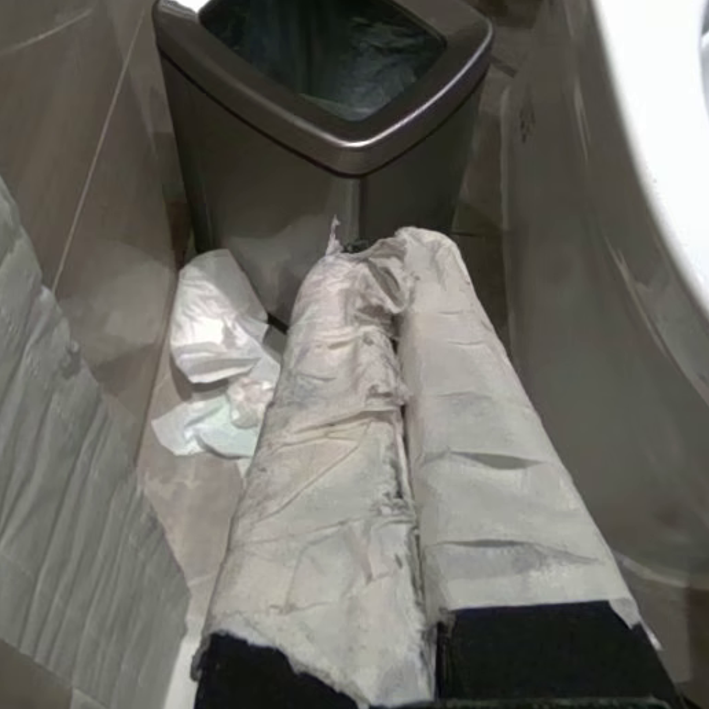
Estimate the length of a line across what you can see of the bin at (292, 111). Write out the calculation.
Actual size ≈ 27.3 cm
Opposite edges: (183, 175), (472, 8)
Size in pixels = √((472 − 183)² + (175 − 8)²) = 334 px
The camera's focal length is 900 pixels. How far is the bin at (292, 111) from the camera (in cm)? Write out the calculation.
Depth = focal length × actual size ÷ size in pixels = 900 × 27.3 ÷ 334 = 73.6 cm
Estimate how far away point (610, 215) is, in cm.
45.4
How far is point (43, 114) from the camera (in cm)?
51.4
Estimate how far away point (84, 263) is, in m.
0.617
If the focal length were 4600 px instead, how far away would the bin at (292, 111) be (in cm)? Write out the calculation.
Depth = focal length × actual size ÷ size in pixels = 4600 × 27.3 ÷ 334 = 376.0 cm
